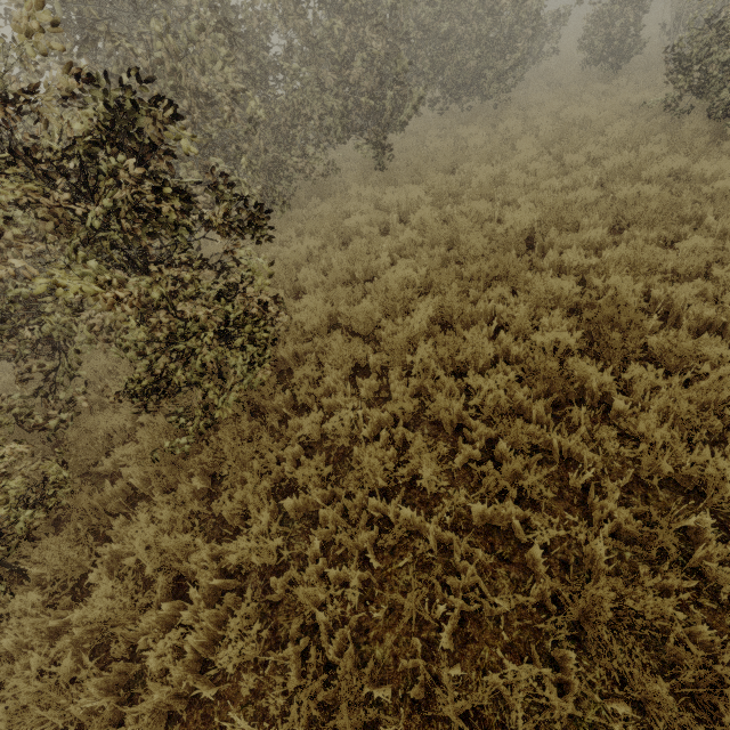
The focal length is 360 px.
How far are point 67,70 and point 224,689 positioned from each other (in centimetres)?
439

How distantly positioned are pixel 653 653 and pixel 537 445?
6.07 feet

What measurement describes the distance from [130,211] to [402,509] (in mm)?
3479

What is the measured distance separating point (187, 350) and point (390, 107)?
986cm

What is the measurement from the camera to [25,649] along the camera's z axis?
328 cm

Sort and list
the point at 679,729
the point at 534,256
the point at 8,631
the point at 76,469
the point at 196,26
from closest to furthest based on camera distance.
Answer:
1. the point at 679,729
2. the point at 8,631
3. the point at 76,469
4. the point at 196,26
5. the point at 534,256

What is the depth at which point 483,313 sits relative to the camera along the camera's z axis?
542cm

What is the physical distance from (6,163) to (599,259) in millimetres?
6924

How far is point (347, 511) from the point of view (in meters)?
3.93

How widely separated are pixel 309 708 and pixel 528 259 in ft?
20.8

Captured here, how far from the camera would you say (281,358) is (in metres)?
5.69

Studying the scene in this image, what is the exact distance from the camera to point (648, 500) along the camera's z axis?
3.44m

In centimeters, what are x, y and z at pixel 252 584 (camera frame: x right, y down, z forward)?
(-110, 215, 357)

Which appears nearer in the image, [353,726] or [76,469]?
[353,726]

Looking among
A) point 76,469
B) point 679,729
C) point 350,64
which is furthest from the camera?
point 350,64

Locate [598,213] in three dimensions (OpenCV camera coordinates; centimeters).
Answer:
(444, -288, 695)

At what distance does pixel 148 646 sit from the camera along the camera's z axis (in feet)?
10.6

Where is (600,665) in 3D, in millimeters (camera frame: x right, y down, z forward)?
(1742, 2223, 2699)

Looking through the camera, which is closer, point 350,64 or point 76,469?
point 76,469

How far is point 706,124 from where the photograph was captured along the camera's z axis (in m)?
8.26

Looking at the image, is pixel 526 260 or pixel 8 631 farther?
pixel 526 260

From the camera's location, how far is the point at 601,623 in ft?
8.37

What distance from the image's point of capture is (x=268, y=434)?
4.90m
